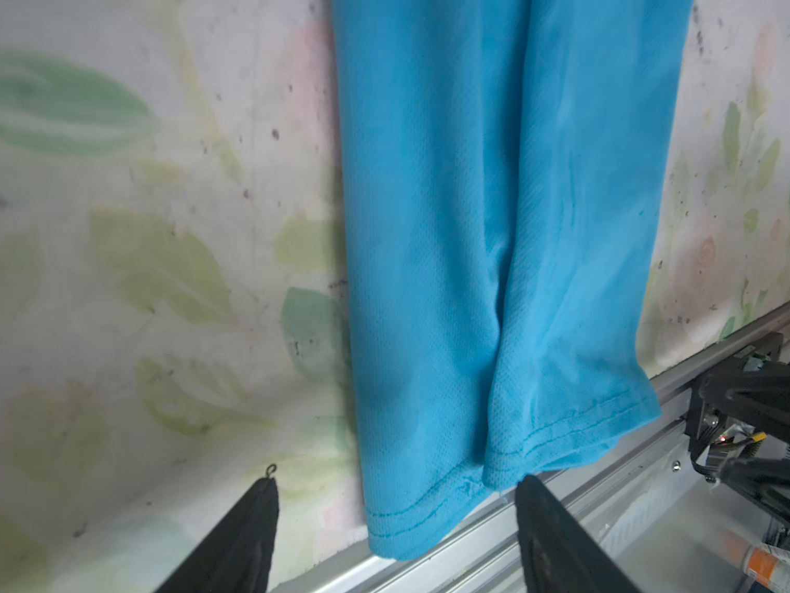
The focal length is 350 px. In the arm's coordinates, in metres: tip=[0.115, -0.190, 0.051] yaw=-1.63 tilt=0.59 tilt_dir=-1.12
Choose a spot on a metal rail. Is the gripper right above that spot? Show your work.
Metal rail: at (452, 551)
Where the gripper would land: (336, 426)
Error right in the picture ~ 0.060 m
Error up in the picture ~ -0.084 m
Picture right, in the arm's axes = (cos(yaw), sin(yaw)) = (cos(-1.63), sin(-1.63)) = (-0.059, -0.998)
Picture up, in the arm's axes = (-sin(yaw), cos(yaw)) = (0.998, -0.059)
Move = error right * picture right + error up * picture up = 0.060 * (-0.059, -0.998) + (-0.084) * (0.998, -0.059) = (-0.087, -0.055) m
Goal = tip + move = (0.115, -0.190) + (-0.087, -0.055) = (0.028, -0.245) m
Distance to move = sqrt((-0.087)**2 + (-0.055)**2) = 0.103 m
Lined up (within 0.02 m)? 0.103 >= 0.02, so no
